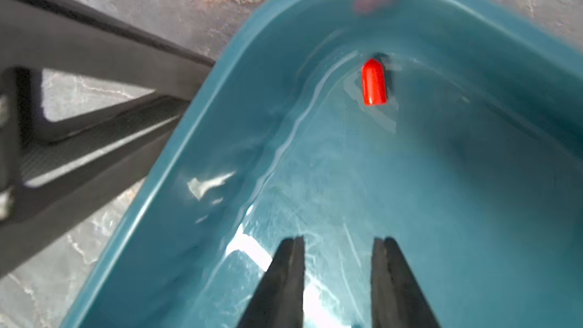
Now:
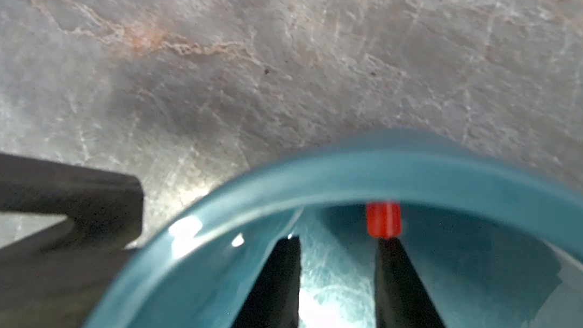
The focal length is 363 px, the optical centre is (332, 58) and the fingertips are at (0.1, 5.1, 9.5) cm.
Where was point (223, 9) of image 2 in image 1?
out of view
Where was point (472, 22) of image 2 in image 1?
out of view
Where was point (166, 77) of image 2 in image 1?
[229, 19]
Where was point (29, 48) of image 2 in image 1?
[136, 7]
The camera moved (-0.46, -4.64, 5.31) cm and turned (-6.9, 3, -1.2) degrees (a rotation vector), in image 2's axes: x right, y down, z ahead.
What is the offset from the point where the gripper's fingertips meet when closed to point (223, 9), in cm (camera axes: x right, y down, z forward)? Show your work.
In image 1: out of view, so can't triangulate
Estimated depth: about 11.7 cm
Right of the camera = (x - centre x) * depth / focal length = (223 - 332) * 11.7 / 363 = -3.5 cm
Down from the camera = (y - centre y) * depth / focal length = (9 - 58) * 11.7 / 363 = -1.6 cm
Offset = (right, down, depth) - fingertips = (-3.5, -1.6, 11.7) - (0.1, 5.1, 9.5) = (-3.6, -6.7, 2.2) cm
Between the fingers? no
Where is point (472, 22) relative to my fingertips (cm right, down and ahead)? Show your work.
In image 1: out of view, so can't triangulate
Estimated depth: about 10.5 cm
Right of the camera = (x - centre x) * depth / focal length = (472 - 332) * 10.5 / 363 = 4.0 cm
Down from the camera = (y - centre y) * depth / focal length = (22 - 58) * 10.5 / 363 = -1.0 cm
Offset = (right, down, depth) - fingertips = (4.0, -1.0, 10.5) - (0.1, 5.1, 9.5) = (3.9, -6.1, 1.0) cm
Between the fingers? no
